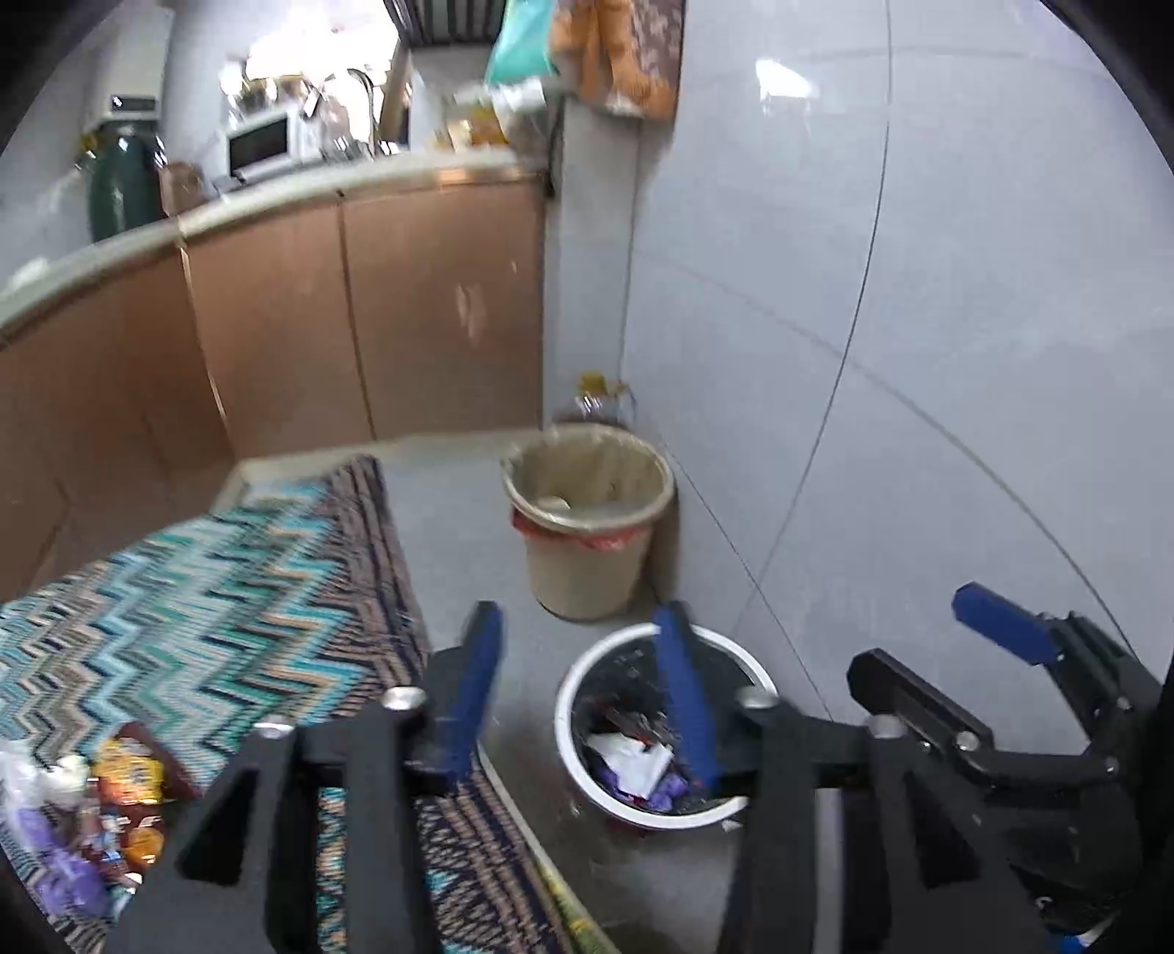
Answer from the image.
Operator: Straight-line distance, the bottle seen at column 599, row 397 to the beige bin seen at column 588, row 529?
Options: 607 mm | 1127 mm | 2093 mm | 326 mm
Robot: 326 mm
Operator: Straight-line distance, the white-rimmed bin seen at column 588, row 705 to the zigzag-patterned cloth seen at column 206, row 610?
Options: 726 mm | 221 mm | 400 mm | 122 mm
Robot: 400 mm
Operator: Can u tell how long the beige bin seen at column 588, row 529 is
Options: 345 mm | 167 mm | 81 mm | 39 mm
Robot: 345 mm
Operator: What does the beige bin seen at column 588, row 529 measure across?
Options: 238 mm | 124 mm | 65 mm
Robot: 238 mm
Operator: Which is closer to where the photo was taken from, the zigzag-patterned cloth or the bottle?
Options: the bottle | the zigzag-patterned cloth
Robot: the zigzag-patterned cloth
